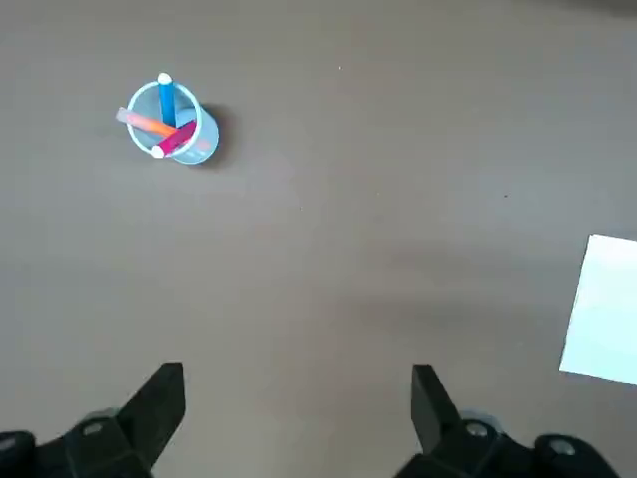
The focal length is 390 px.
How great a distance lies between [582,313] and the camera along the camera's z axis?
0.57 metres

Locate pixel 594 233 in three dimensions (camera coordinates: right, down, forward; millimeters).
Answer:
(406, -8, 563)

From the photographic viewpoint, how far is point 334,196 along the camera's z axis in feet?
1.86

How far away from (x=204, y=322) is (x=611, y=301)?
61.1cm

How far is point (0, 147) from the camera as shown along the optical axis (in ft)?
1.87

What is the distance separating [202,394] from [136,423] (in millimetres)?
539

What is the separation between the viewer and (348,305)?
0.58 meters

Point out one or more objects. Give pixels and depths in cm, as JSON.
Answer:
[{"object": "paper", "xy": [604, 312], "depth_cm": 57.1}]

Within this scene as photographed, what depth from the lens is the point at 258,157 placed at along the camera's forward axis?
56.5 cm

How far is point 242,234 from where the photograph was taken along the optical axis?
57.4cm

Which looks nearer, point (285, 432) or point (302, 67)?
point (302, 67)

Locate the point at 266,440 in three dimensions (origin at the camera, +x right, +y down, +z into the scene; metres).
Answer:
(-0.081, 0.315, 0.598)

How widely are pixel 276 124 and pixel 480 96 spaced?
29.4 cm

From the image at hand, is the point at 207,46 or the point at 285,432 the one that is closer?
the point at 207,46

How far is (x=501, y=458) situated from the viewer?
0.288ft

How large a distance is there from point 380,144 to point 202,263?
1.031 ft

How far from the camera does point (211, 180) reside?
1.866 ft
